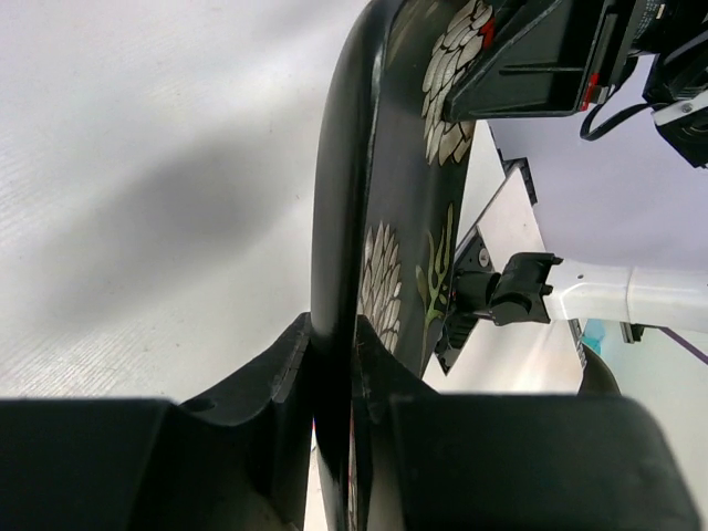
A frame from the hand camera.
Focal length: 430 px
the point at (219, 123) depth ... 37.5 cm
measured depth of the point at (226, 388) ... 8.3 cm
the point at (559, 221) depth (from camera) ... 81.2 cm
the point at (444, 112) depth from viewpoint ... 20.6 cm
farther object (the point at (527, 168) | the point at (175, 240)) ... the point at (527, 168)
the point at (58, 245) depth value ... 29.5 cm
